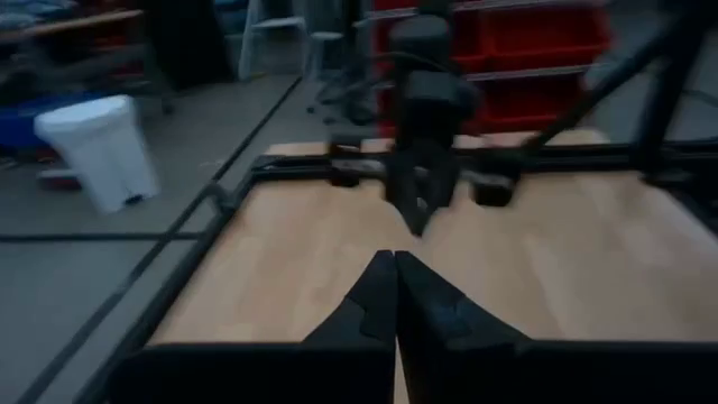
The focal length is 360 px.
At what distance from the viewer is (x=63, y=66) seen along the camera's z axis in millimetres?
2702

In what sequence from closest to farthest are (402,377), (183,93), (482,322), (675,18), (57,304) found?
(482,322), (402,377), (675,18), (57,304), (183,93)

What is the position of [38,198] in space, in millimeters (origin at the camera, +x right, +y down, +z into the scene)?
(-2181, -47, 2427)

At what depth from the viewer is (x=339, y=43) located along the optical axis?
289.0 centimetres

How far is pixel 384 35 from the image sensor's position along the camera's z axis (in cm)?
178.6

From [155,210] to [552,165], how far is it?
7.193 ft

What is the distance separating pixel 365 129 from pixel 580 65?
4.986ft

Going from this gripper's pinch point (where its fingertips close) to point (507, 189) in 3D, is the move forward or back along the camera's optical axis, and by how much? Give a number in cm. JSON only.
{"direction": "forward", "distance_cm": 24.1}

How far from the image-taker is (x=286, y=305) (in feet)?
1.508

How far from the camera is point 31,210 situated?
7.519ft

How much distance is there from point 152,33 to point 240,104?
1197 millimetres

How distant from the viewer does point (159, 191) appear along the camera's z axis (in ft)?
7.750

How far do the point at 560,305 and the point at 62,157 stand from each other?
11.153 ft

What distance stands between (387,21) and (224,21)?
3.396 m

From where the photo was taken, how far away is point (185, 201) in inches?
87.52

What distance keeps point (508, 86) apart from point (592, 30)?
44.7cm

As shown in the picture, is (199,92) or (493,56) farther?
(199,92)

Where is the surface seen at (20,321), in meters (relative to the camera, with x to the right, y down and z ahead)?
(-1.443, 0.493, 1.524)

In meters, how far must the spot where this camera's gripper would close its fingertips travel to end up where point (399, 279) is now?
0.026

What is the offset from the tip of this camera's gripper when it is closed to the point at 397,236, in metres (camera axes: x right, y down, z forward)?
(0.045, 0.028, 0.445)

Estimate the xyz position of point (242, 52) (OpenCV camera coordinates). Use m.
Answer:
(-1.462, -1.885, 4.456)

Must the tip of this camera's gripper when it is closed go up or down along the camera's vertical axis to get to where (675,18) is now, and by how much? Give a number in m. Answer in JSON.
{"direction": "up", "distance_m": 0.284}

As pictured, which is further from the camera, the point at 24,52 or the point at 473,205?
the point at 24,52

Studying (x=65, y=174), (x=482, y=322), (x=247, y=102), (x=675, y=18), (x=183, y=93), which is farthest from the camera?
(x=183, y=93)

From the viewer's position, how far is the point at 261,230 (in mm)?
601

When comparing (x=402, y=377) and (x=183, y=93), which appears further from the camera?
(x=183, y=93)

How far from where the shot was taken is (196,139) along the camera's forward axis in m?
3.050
